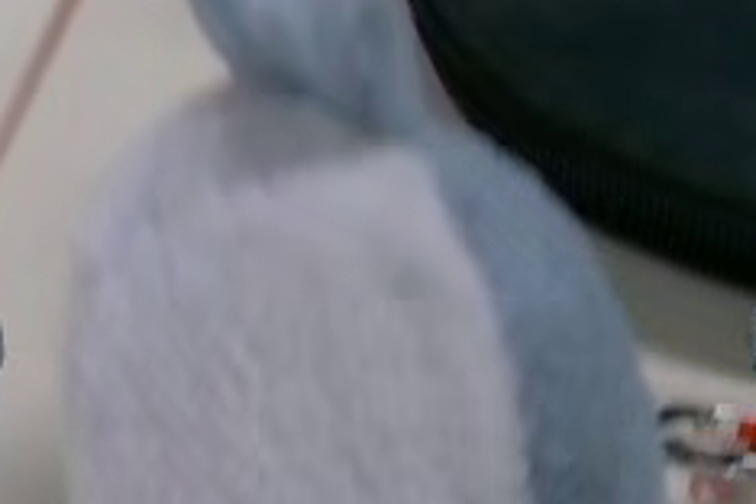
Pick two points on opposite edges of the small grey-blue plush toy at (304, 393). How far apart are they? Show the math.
True span ≈ 5.7 cm
Opposite edges: (70, 478), (608, 284)
Apparent span = √((608 - 70)² + (478 - 284)²) = 572 px
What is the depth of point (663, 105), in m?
0.20
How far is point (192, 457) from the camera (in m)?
0.12
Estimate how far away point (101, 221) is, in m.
0.13
